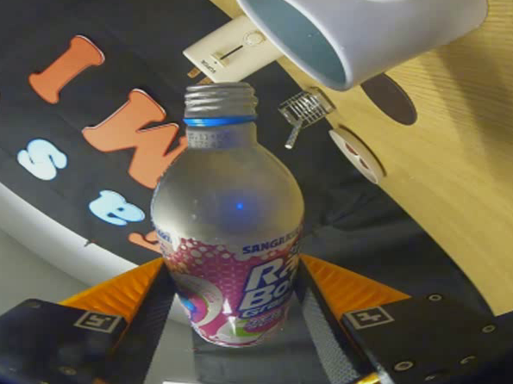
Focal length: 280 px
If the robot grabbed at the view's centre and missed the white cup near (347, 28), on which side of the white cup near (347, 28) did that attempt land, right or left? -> Left
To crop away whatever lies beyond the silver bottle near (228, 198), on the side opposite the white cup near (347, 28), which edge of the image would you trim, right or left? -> Left
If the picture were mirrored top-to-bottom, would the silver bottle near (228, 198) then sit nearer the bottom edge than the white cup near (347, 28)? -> No
